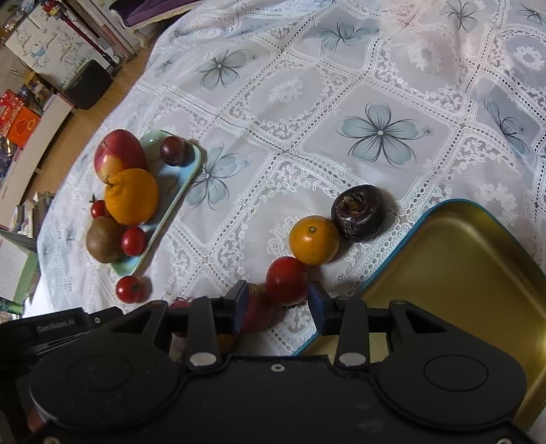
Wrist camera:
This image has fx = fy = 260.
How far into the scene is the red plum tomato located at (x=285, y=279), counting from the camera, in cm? It's 17.7 centimetres away.
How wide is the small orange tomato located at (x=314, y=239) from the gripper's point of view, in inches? I'd say 1.5 inches.
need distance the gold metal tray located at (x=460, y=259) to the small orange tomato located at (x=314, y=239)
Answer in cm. They're about 11.9 centimetres apart.
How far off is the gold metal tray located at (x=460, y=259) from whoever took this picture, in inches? Looks like 6.3 inches.
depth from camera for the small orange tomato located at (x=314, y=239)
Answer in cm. 17.5 centimetres or so.
